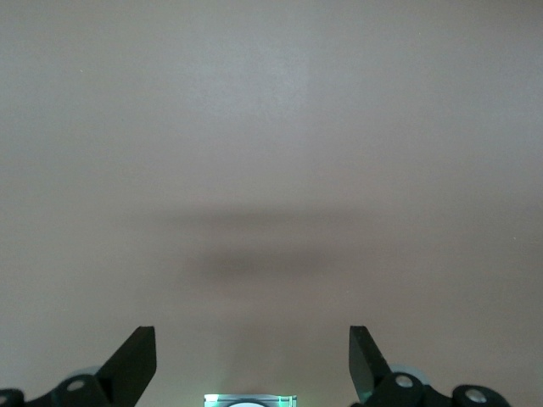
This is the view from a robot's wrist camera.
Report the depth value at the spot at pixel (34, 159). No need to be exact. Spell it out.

twenty-three inches

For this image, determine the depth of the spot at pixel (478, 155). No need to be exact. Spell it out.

twenty-three inches

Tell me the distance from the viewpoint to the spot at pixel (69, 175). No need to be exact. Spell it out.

twenty-three inches

